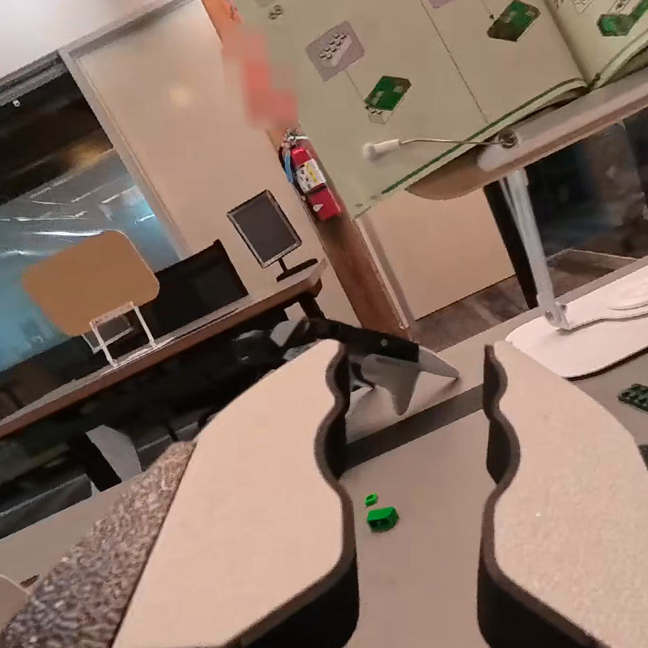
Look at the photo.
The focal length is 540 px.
**Distance between pixel [428, 608] and pixel [448, 300] please
Give it in m.**
3.83

**I need to know which is nearer the camera, pixel [428, 608] or pixel [448, 300].**
pixel [428, 608]

**Camera distance of pixel [77, 442] in m?**
2.20

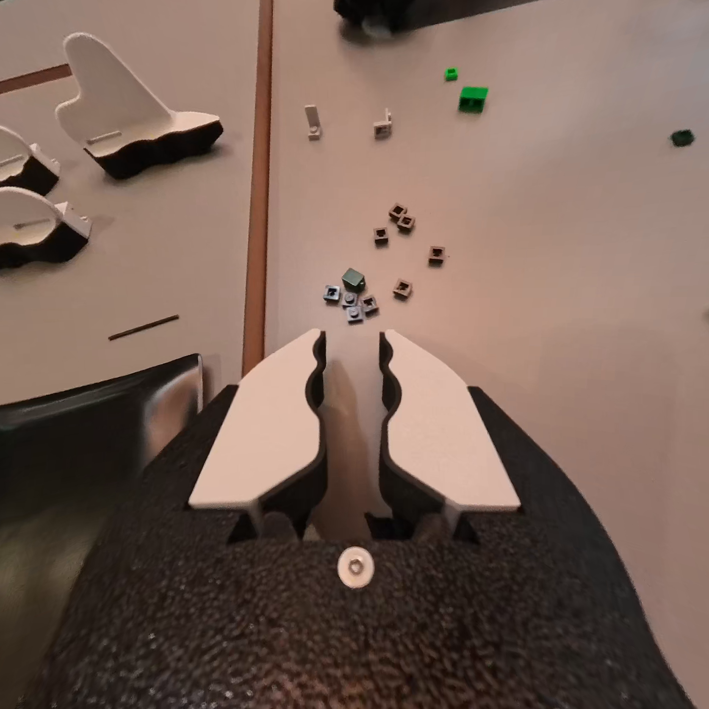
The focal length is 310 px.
**Distance between pixel [129, 83] and pixel [454, 669] please
Give it in m.**
0.26

**I need to know which is nearer the camera, pixel [292, 27] or pixel [556, 373].**
pixel [556, 373]

**Camera distance of pixel [688, 639] in m?**
0.10

